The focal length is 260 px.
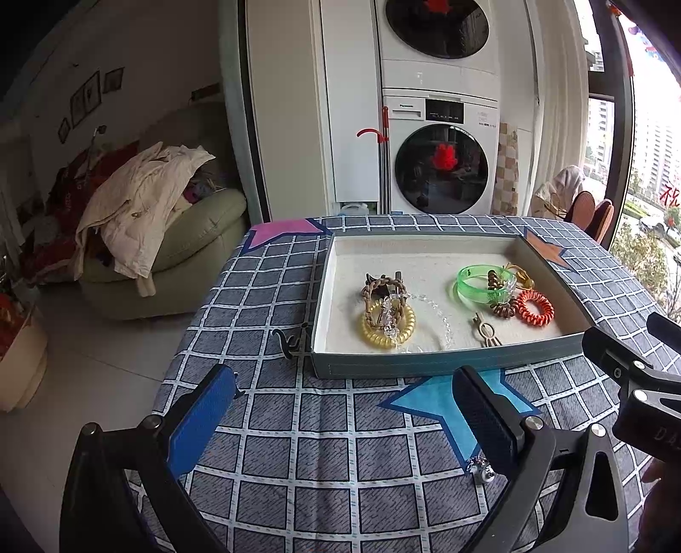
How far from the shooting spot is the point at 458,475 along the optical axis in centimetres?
13.7

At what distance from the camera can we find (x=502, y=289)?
0.811ft

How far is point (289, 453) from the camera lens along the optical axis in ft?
0.538

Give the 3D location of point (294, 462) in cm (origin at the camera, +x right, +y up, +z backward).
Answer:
(-3.5, -12.3, -15.8)

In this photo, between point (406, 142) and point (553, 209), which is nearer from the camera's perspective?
point (553, 209)

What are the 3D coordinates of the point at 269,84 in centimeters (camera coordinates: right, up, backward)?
(-28.5, 79.3, -74.7)

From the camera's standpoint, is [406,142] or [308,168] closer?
[308,168]

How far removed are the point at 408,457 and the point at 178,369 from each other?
23.3 cm

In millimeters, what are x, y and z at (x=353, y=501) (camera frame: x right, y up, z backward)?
(6, -139, -132)

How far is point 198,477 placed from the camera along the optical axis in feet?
0.469

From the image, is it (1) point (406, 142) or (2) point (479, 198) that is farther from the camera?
(2) point (479, 198)

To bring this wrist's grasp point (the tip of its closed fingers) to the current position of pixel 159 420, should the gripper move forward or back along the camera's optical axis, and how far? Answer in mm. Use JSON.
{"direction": "back", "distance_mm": 71}

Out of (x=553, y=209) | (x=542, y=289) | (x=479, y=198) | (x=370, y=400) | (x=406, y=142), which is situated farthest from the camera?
(x=479, y=198)

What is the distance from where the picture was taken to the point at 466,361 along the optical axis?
0.194 m

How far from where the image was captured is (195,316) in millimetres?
294

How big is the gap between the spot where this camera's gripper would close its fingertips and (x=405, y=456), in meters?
0.097

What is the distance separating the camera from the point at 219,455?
0.527 feet

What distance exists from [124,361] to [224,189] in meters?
0.958

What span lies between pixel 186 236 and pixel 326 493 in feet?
2.970

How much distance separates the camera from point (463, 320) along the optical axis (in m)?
0.255

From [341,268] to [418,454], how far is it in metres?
0.249

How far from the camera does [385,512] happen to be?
0.124 meters

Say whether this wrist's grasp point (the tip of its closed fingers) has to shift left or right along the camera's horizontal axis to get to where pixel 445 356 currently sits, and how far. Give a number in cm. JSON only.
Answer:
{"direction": "right", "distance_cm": 7.9}

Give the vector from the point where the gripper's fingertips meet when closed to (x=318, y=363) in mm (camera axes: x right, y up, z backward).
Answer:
(-20, -22, -71)

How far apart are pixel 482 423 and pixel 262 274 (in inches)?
13.35

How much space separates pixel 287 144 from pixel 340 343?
0.938m

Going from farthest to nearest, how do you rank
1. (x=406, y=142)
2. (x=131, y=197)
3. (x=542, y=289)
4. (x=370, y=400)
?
(x=406, y=142) → (x=131, y=197) → (x=542, y=289) → (x=370, y=400)
